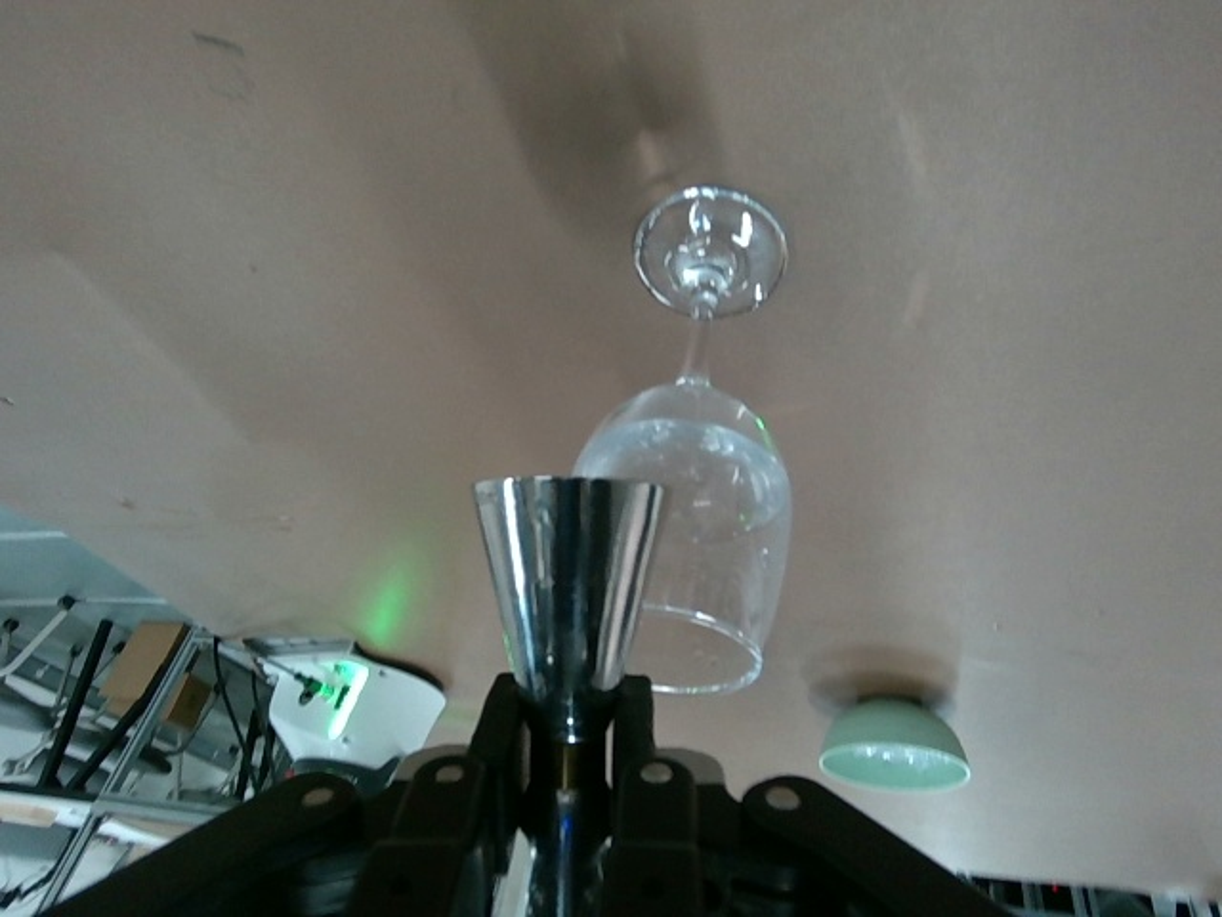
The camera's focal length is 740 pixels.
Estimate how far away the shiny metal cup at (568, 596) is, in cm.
14.6
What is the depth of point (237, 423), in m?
0.507
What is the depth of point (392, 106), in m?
0.305
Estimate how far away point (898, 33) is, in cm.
25.5
